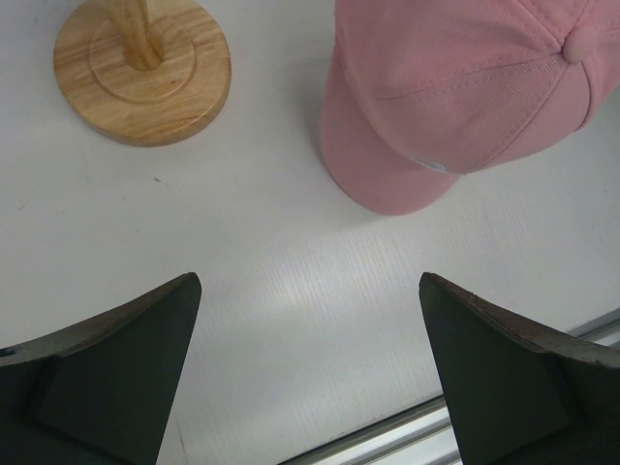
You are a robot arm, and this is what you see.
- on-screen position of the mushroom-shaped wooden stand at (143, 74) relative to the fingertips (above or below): Above.
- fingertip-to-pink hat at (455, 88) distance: 12.6 centimeters.
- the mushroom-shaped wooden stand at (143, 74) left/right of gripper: Left.
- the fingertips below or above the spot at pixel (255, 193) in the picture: Below.
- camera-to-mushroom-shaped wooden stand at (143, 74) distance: 33.4 centimeters.
